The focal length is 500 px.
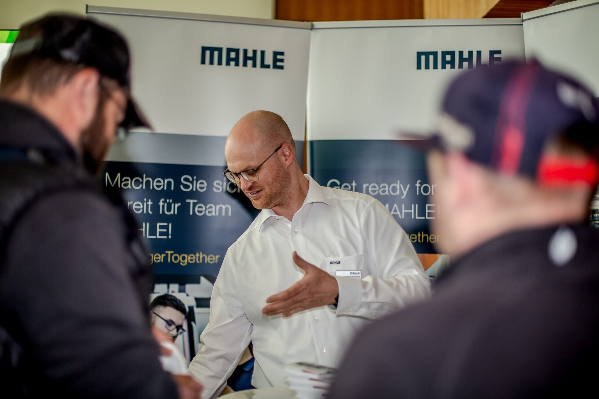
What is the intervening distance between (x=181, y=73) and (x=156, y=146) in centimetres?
50

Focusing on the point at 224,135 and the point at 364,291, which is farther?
the point at 224,135

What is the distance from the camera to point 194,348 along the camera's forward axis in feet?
10.1

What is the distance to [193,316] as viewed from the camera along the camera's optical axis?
10.1 feet

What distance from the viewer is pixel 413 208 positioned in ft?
10.5

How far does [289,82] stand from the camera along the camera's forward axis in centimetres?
329

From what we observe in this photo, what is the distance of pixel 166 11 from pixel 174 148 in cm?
93

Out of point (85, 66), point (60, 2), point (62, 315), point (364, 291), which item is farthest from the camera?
point (60, 2)

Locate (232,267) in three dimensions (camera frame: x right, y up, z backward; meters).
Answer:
(-0.35, -0.36, -2.62)

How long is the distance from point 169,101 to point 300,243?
4.42 feet

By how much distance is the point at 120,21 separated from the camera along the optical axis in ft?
10.5

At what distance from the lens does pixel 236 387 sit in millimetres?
2883

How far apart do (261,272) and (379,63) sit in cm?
165

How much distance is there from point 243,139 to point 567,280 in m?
2.09

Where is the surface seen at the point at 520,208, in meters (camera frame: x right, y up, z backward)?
(0.34, -0.01, -0.75)

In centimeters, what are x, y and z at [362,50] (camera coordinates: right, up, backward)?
(42, 99, -331)

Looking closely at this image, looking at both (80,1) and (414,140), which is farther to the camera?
(80,1)

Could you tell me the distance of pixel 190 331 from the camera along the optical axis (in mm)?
3074

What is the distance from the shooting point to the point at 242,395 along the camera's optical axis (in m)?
1.75

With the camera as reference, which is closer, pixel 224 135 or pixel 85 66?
pixel 85 66

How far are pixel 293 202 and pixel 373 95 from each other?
106 cm

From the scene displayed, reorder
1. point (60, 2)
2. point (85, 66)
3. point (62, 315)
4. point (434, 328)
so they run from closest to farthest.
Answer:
1. point (434, 328)
2. point (62, 315)
3. point (85, 66)
4. point (60, 2)

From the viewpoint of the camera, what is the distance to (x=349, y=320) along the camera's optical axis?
7.89ft
